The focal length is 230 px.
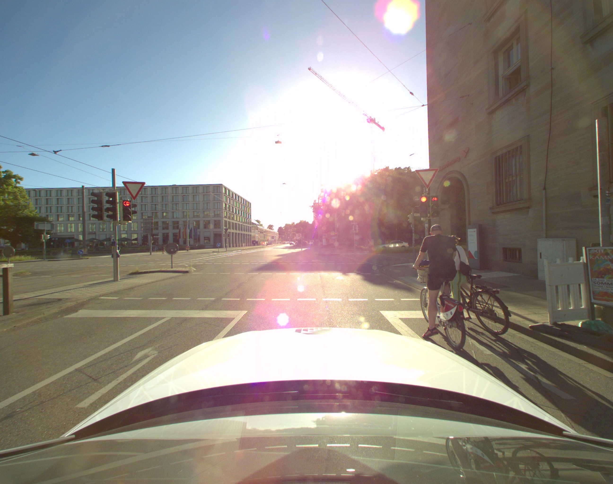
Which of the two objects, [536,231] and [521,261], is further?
[521,261]

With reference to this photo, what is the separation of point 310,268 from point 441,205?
850 centimetres

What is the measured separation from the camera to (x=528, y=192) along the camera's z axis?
7.84m

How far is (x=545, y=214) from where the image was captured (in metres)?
7.34

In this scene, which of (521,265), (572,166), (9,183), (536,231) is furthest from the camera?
(9,183)

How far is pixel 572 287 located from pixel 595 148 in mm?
2200

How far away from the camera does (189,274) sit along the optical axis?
36.9 ft

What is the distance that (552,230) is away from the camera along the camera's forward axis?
7.10 meters

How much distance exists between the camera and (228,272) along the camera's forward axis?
38.7 feet

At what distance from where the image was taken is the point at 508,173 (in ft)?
28.1

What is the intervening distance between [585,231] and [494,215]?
3225 millimetres

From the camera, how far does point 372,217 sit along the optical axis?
4225cm

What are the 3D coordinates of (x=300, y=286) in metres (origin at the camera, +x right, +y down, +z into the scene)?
(-0.36, 1.60, 8.12)

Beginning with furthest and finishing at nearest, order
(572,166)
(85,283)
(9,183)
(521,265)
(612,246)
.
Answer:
(9,183) → (85,283) → (521,265) → (572,166) → (612,246)

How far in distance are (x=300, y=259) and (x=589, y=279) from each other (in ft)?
56.6

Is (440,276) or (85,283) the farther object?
(85,283)

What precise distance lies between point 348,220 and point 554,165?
36.5 metres

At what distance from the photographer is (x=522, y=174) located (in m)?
8.11

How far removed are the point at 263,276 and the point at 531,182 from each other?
419 inches

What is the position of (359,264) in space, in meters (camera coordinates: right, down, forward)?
(3.26, 1.60, 15.31)

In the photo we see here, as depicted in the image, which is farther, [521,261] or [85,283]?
[85,283]

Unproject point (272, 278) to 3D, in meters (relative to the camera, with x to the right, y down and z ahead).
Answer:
(-1.67, 1.61, 9.99)

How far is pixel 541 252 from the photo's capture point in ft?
23.6
